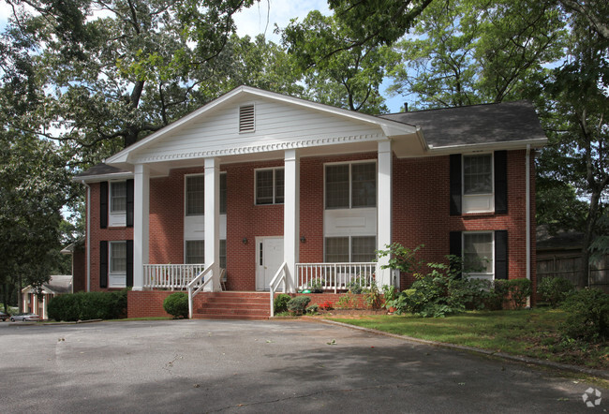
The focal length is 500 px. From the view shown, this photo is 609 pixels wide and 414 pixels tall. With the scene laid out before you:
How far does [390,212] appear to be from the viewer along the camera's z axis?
15484 millimetres

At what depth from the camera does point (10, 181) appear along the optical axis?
25.2 meters

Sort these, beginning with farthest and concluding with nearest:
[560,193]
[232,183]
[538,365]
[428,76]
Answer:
[428,76] > [560,193] > [232,183] > [538,365]

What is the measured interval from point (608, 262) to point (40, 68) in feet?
92.5

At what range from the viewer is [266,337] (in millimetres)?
10547

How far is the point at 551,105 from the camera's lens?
87.6 ft

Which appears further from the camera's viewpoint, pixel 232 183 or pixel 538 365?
pixel 232 183

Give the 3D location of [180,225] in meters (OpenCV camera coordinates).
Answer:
(-5.13, 0.75, 20.72)

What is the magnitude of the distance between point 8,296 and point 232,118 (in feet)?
154

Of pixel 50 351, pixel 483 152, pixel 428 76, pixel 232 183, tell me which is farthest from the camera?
pixel 428 76

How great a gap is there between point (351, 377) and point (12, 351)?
262 inches

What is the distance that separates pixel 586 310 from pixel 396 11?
7928mm

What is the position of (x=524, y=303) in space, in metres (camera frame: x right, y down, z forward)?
(6.95, 3.07, 15.86)

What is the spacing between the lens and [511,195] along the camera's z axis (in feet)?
54.5

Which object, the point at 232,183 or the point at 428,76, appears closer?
the point at 232,183

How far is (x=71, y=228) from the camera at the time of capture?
56562 millimetres

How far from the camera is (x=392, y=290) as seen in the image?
14781mm

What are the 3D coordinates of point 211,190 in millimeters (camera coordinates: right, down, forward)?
(-3330, -586, 17922)

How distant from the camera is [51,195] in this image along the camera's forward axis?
84.0ft

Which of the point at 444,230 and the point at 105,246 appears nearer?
the point at 444,230

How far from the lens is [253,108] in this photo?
57.6 feet

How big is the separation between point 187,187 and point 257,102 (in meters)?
5.49

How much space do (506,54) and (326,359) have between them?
2417 centimetres
